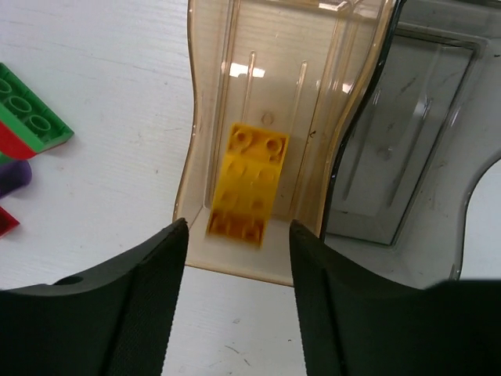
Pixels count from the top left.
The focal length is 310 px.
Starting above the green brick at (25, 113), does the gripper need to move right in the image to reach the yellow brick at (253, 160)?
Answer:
yes
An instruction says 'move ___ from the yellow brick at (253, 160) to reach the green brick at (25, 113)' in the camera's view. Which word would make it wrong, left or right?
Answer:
right
